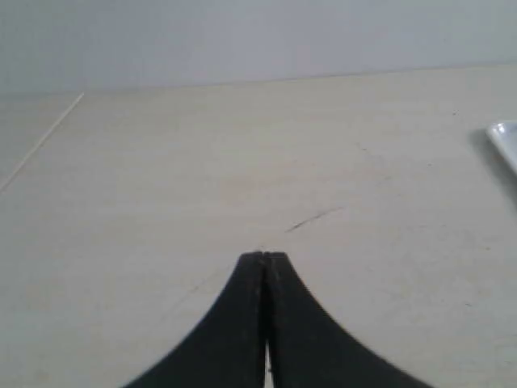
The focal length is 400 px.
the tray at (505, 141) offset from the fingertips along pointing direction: 33.1 cm
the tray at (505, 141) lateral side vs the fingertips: right
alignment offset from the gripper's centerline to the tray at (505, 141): right 27.4 cm, down 4.9 cm
